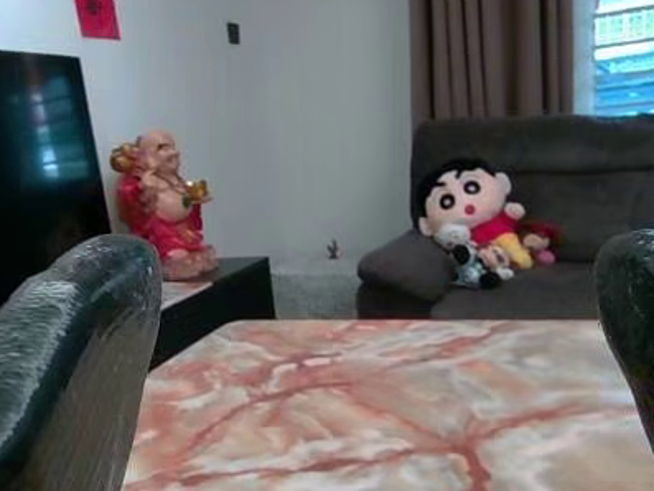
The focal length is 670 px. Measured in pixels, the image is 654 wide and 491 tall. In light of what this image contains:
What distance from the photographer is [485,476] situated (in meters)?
0.421

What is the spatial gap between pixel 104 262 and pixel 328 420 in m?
0.463

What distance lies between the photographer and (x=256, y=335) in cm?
78.3

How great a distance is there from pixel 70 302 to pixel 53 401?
1.3 cm

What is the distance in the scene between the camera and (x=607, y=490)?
39.7cm

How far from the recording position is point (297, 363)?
2.194 ft

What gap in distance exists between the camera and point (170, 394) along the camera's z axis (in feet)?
2.013

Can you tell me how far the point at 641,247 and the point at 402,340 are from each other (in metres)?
0.625

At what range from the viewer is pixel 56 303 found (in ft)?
0.225

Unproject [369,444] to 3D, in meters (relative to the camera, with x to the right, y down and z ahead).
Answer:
(0.030, 0.143, 0.478)

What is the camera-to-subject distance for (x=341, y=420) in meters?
0.520

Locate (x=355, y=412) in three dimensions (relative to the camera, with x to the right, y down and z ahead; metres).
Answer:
(0.022, 0.134, 0.532)

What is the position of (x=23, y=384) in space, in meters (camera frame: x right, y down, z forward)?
(-0.028, 0.013, 0.058)

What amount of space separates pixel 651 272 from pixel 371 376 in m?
0.536

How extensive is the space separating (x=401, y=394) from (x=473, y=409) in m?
0.066

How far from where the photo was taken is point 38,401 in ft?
0.189

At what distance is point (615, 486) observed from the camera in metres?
0.398

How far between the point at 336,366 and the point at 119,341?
0.580m
